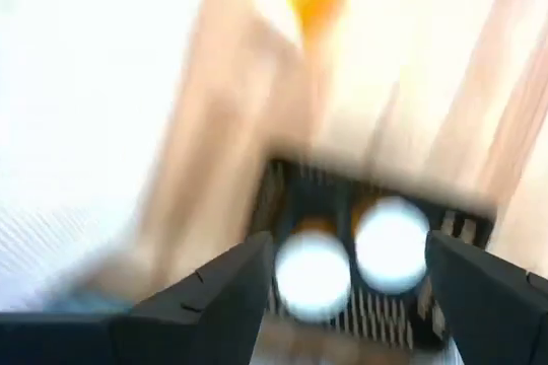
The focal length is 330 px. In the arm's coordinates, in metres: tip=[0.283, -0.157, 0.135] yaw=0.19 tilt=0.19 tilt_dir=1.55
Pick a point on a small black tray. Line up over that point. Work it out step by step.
Small black tray: pixel (303, 192)
Spot straight below the gripper: (327, 181)
Error right in the picture ≈ -0.019 m
Error up in the picture ≈ -0.008 m
Picture right, in the arm's axes = (cos(yaw), sin(yaw)) = (cos(0.19), sin(0.19)) = (0.982, 0.189)
Picture up, in the arm's axes = (-sin(yaw), cos(yaw)) = (-0.189, 0.982)
Move = error right × picture right + error up × picture up = -0.019 × (0.982, 0.189) + (-0.008) × (-0.189, 0.982) = (-0.017, -0.011) m
Goal = tip + move = (0.283, -0.157) + (-0.017, -0.011) = (0.266, -0.168) m
Length of the move = √((-0.017)² + (-0.011)²) = 0.02025 m
Lined up before the move (within 0.02 m)? 0.02025 ≥ 0.02, so no
